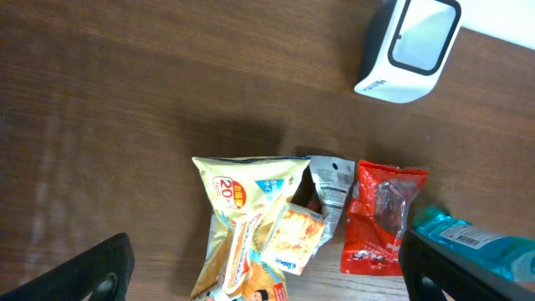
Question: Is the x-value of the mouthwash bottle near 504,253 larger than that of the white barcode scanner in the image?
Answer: yes

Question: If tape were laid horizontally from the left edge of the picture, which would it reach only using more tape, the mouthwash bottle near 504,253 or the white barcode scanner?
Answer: the mouthwash bottle

